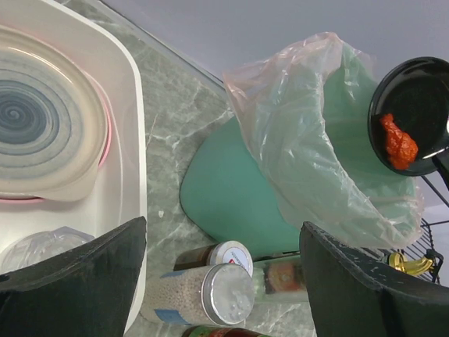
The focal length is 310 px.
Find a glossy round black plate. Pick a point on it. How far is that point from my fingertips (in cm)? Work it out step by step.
Where the fingertips would meet: pixel (221, 226), depth ≈ 14.9 cm
Glossy round black plate: pixel (426, 95), depth ≈ 39.9 cm
Ahead = object depth − fingertip depth = 39.9 − 14.9 = 25.0 cm
Right of the fingertips ≈ 26.0 cm
Down from the fingertips ≈ -14.1 cm
Distance = √(ahead² + right² + down²) = √(25.0² + 26.0² + (-14.1)²) = 38.7 cm
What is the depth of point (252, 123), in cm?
33.6
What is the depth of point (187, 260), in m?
0.403
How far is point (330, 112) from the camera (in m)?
0.443
